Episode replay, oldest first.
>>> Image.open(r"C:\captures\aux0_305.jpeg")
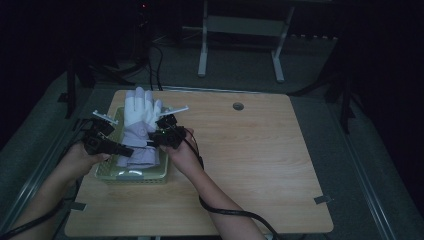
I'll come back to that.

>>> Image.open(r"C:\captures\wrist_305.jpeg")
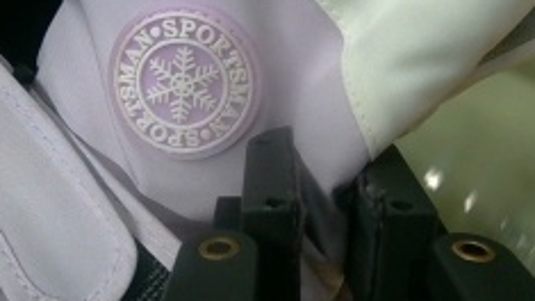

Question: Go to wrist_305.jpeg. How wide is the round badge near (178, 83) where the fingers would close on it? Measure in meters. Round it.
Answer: 0.03

